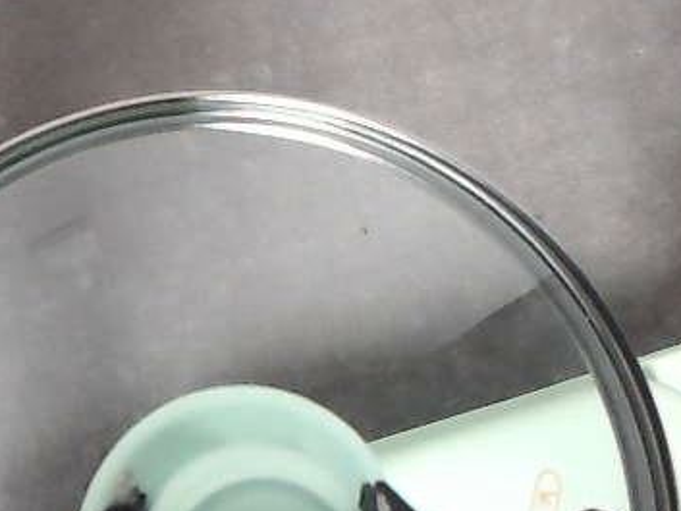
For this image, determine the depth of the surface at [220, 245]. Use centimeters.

36.9

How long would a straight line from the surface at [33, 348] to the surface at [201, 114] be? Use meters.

0.220

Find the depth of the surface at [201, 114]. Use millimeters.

157

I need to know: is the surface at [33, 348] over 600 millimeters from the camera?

No.

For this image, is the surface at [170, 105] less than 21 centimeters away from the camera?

Yes.

